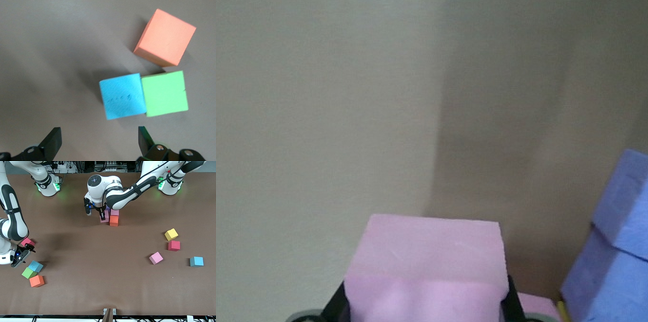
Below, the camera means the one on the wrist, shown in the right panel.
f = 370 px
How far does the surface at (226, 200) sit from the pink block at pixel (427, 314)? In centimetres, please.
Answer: 21.7 cm.
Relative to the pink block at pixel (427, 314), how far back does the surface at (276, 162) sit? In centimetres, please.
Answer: 14.5 cm.
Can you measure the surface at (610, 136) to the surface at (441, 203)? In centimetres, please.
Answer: 13.1 cm.
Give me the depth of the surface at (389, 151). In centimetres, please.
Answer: 26.9 cm.
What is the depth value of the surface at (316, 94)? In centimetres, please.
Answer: 26.4 cm.
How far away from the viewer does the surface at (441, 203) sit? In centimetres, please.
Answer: 27.4 cm.
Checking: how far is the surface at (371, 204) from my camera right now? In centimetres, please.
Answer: 27.7 cm.
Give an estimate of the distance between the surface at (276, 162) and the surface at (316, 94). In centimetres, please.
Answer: 5.9 cm.
